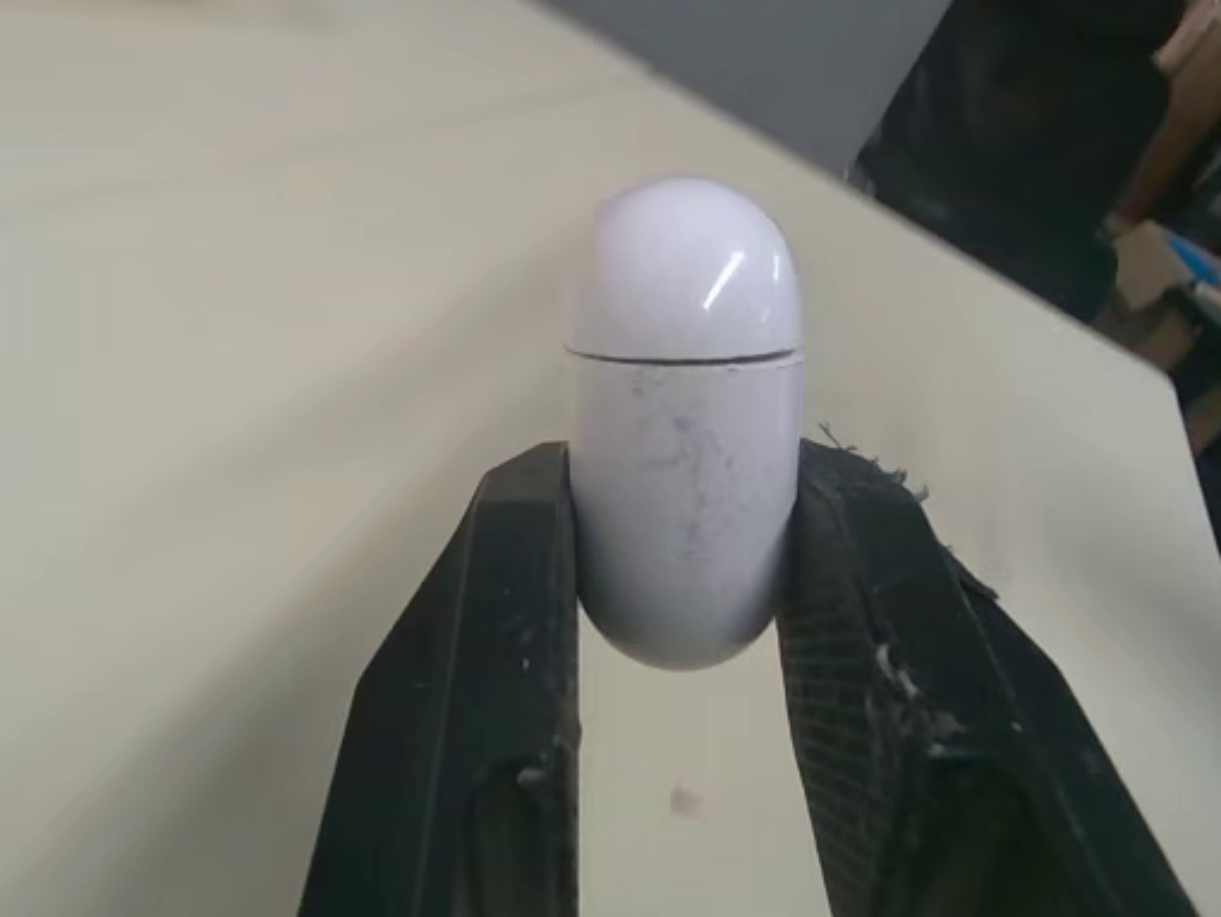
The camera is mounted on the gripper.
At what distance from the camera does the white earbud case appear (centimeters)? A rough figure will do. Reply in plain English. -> The white earbud case sits 8 cm from the camera.
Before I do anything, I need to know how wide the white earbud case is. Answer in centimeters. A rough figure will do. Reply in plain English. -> The width of the white earbud case is 2 cm.
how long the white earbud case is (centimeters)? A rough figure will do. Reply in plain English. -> Physically, the white earbud case is about 4 cm in length.
